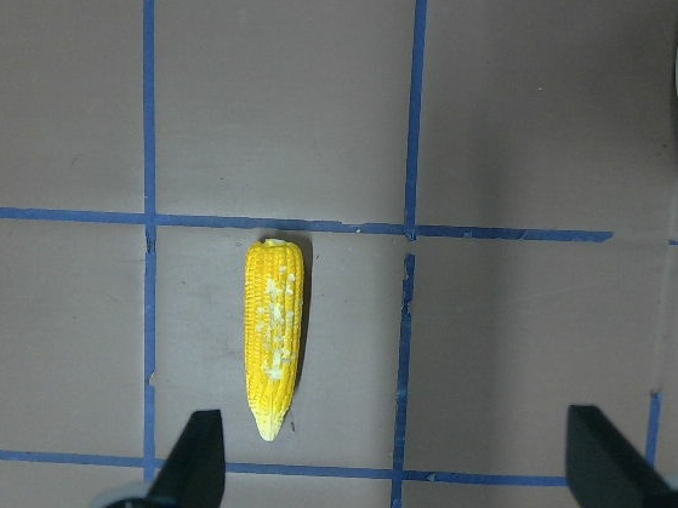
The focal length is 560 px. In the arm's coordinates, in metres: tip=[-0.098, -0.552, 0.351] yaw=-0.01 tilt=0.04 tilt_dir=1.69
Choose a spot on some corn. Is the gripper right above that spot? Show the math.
Corn: at (274, 331)
Spot straight below the gripper: (365, 254)
Error right in the image ≈ -0.079 m
Error up in the image ≈ -0.059 m
Image right, in the arm's axes = (cos(yaw), sin(yaw)) = (cos(-0.01), sin(-0.01)) = (1.000, -0.010)
Image up, in the arm's axes = (-sin(yaw), cos(yaw)) = (0.010, 1.000)
Move = error right × image right + error up × image up = -0.079 × (1.000, -0.010) + (-0.059) × (0.010, 1.000) = (-0.080, -0.058) m
New position = tip + move = (-0.098, -0.552) + (-0.080, -0.058) = (-0.178, -0.610) m
Distance to move = √((-0.080)² + (-0.058)²) = 0.099 m
Lined up (within 0.02 m)? 0.099 ≥ 0.02, so no
